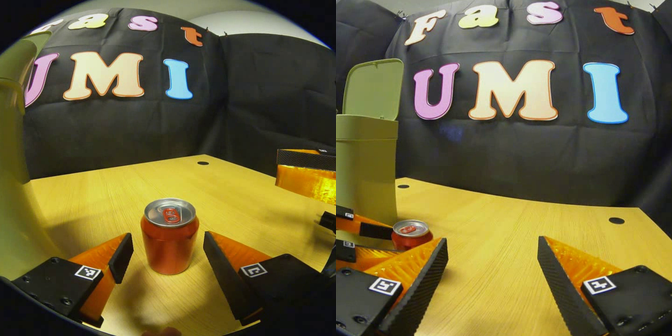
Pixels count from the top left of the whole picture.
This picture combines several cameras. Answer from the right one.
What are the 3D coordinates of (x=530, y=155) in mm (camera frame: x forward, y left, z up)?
(723, -104, 56)

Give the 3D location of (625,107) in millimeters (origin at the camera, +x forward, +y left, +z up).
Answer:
(578, -494, 262)

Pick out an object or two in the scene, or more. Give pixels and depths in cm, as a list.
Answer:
- bin (361, 163): 24.9 cm
- can (410, 233): 21.8 cm

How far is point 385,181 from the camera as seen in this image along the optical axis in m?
0.34

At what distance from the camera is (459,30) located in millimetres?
695

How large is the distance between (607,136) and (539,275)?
59.6 centimetres

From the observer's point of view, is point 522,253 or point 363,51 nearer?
point 522,253

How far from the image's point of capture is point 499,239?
429 millimetres

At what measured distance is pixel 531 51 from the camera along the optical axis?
637 mm

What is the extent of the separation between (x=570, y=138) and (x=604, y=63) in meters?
0.41

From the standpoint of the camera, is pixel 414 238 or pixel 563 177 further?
pixel 563 177

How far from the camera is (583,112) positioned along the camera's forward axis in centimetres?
63.3

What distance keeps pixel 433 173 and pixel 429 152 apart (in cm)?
12.1

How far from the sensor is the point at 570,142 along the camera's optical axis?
66.9cm

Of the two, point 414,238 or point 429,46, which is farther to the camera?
point 429,46

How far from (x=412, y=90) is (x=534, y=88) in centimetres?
65.0

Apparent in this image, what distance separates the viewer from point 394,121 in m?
0.34

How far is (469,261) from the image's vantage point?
0.33 metres
